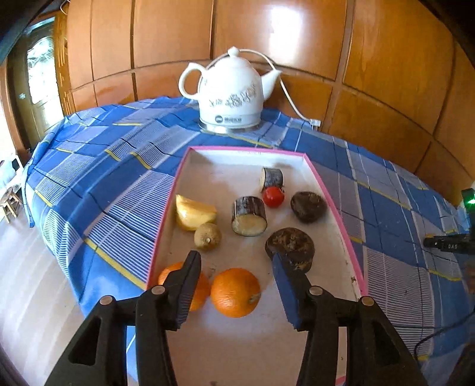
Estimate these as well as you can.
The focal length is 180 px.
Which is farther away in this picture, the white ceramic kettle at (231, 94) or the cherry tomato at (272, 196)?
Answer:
the white ceramic kettle
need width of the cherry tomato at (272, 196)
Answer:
approximately 26 mm
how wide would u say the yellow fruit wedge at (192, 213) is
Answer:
approximately 39 mm
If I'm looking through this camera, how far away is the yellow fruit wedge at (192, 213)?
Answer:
approximately 179 mm
